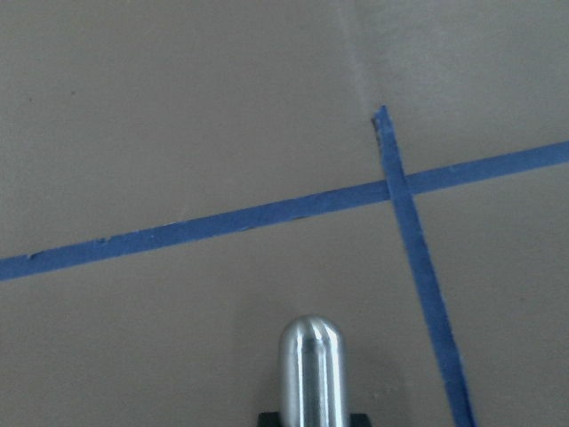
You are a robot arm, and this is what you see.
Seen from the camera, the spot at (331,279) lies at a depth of 18.0 cm.
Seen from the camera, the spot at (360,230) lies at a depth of 18.6 cm.
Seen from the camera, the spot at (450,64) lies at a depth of 20.7 cm.
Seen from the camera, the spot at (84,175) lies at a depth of 19.5 cm.
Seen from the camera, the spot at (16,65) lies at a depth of 21.1 cm.
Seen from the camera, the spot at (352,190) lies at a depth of 19.0 cm.
